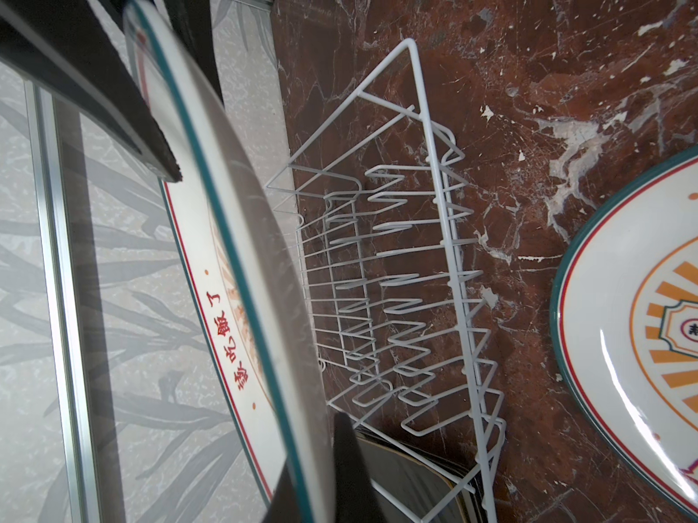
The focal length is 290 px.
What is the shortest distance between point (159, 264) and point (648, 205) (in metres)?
0.590

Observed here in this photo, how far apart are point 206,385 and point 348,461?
0.536 meters

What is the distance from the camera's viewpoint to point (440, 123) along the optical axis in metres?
0.315

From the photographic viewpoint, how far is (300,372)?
7.2 cm

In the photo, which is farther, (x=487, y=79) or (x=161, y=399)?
(x=161, y=399)

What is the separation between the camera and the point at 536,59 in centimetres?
24.1

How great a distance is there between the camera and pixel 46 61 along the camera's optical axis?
0.296 ft

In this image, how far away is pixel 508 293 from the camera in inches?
10.99

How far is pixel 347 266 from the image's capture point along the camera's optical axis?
18.73 inches

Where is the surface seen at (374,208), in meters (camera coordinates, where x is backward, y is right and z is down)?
(-0.410, 0.033, -0.068)

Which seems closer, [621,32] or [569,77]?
[621,32]

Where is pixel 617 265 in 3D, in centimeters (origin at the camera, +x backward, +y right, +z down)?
(-20.3, 17.1, 0.2)

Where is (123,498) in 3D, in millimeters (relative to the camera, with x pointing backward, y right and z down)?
(-428, -350, 342)

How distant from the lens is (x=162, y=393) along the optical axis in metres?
0.472

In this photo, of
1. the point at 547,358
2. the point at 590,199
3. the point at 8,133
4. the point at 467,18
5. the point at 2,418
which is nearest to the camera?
the point at 590,199

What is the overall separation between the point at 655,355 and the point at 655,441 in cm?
4.8

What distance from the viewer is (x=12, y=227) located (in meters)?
0.387

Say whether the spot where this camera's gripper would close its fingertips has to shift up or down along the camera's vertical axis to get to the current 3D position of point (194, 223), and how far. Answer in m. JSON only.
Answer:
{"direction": "up", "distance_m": 0.073}

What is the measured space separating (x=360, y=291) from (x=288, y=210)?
0.274m

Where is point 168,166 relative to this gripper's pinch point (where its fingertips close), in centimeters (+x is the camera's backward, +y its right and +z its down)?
(-1.5, -6.3, -8.5)

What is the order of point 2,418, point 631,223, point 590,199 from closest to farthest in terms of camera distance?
point 631,223 → point 590,199 → point 2,418

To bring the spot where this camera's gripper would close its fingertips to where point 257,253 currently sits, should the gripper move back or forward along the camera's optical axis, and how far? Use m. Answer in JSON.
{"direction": "back", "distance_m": 0.025}

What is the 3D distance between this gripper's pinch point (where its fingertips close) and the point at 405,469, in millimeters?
325

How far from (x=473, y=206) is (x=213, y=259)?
0.241m

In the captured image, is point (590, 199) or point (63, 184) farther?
point (63, 184)

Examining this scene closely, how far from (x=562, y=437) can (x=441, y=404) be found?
120mm

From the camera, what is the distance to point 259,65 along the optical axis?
629mm
